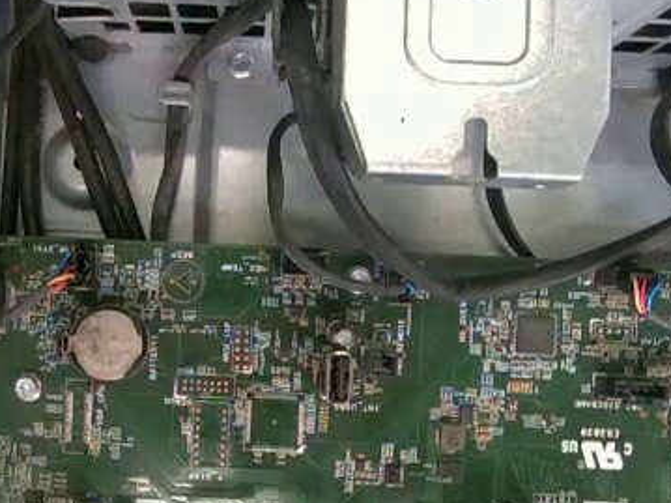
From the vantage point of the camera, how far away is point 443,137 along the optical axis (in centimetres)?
13.8

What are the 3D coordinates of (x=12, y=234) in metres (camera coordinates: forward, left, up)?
(0.217, 0.099, 0.005)

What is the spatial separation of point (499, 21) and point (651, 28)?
0.095 meters

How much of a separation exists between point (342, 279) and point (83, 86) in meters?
0.097

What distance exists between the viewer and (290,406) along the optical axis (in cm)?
21.3

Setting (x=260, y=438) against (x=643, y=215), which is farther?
(x=643, y=215)

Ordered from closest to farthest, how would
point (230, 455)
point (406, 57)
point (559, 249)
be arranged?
point (406, 57), point (230, 455), point (559, 249)

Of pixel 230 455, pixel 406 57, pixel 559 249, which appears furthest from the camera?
pixel 559 249

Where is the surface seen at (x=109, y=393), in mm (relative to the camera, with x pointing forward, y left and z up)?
(207, 65, -41)

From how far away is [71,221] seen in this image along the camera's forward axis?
225 mm

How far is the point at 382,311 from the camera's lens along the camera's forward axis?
218 mm

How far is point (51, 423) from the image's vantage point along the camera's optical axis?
0.205 meters

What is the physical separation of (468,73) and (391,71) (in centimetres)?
1.4

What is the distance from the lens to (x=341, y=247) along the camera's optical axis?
0.226 metres

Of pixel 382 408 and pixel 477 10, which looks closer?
pixel 477 10

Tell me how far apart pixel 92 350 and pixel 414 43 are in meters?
0.123

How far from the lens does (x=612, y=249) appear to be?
0.216m

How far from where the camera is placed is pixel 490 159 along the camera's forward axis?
0.458 ft

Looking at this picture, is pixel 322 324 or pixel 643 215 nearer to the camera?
pixel 322 324

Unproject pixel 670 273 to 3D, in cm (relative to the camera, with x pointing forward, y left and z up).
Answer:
(22.8, -9.5, -0.7)

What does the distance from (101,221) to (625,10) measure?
0.505ft

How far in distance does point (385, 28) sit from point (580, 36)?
0.115 feet

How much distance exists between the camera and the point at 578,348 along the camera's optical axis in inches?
8.82
